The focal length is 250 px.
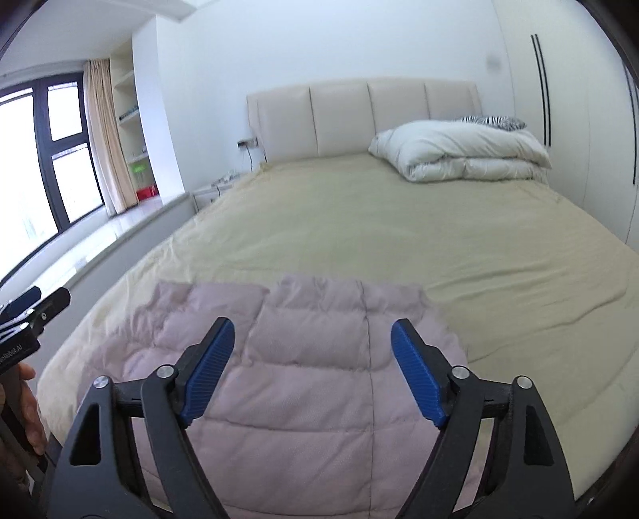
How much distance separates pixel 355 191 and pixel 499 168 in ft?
2.23

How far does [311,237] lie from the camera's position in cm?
60.8

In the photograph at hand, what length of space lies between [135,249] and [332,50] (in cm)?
203.4

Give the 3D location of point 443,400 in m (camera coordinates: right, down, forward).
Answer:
(0.041, 0.045, 0.059)

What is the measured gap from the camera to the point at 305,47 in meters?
1.42

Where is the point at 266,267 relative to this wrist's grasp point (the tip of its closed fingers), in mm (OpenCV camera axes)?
(-95, -16, 383)

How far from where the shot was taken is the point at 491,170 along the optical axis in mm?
804

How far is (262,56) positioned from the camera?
149.7cm

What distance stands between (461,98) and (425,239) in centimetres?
168.6

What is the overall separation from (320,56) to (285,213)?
62.27 inches

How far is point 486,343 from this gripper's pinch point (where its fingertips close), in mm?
264

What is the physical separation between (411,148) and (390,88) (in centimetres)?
93.1

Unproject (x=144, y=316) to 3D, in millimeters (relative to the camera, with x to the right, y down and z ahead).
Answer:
(-254, 89, 304)

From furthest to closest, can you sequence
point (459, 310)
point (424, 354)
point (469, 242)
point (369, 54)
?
point (369, 54)
point (469, 242)
point (459, 310)
point (424, 354)

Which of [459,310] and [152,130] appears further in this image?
[152,130]

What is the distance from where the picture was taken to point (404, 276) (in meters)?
0.41

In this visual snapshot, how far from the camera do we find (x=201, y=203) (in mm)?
1861

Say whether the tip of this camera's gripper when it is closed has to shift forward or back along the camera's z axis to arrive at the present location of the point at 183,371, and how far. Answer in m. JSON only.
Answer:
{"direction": "back", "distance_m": 0.061}

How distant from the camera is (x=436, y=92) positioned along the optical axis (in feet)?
4.44

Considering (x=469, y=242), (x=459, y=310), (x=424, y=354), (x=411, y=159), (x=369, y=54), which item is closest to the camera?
(x=424, y=354)

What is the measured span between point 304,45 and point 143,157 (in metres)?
1.74

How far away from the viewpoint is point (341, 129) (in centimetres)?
160.6

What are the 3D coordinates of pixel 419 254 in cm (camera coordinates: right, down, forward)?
(21.7, -0.5, 46.4)

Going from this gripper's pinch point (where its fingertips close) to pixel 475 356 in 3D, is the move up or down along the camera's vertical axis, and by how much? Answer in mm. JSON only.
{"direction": "down", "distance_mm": 85}

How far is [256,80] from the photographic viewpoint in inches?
63.59

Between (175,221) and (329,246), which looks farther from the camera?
(175,221)
